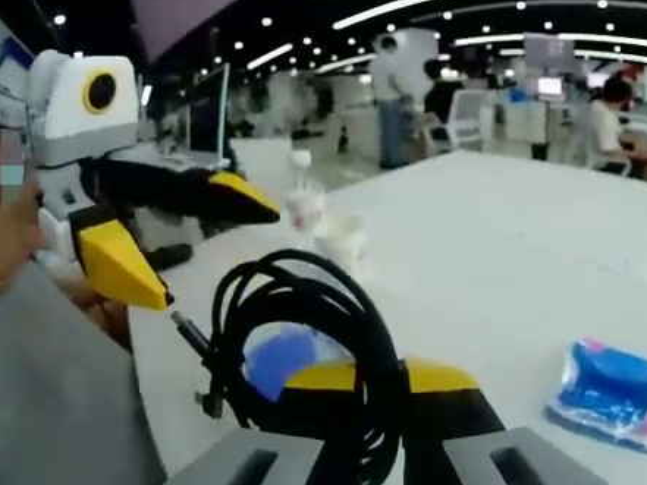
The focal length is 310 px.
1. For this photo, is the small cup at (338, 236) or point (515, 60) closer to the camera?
The small cup at (338, 236).
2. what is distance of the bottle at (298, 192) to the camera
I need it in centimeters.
45.0 centimeters.
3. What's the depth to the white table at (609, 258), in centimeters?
32.8 centimeters.
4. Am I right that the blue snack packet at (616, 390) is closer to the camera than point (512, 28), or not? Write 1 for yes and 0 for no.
1
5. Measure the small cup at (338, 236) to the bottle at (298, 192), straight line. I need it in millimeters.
100 millimeters.
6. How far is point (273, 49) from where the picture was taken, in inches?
173.1 inches.
